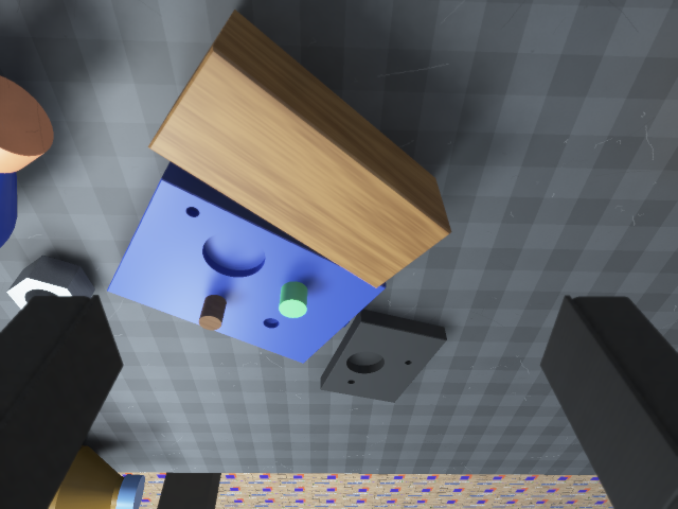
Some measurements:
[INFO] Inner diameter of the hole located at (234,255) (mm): 30 millimeters
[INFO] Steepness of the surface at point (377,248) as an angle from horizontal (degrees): 0°
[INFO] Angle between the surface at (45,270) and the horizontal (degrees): 90°
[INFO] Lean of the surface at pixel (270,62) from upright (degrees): 0°
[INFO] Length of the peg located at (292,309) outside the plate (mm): 12 millimeters
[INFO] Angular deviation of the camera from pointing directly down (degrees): 43°
